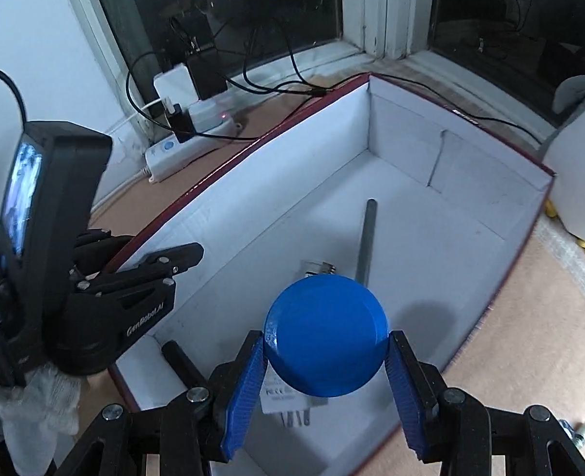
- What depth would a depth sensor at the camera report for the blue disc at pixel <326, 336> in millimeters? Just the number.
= 108
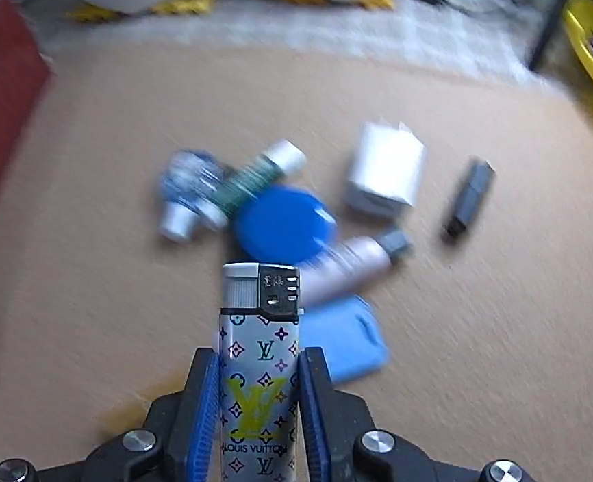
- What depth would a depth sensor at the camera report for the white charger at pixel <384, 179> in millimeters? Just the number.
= 224
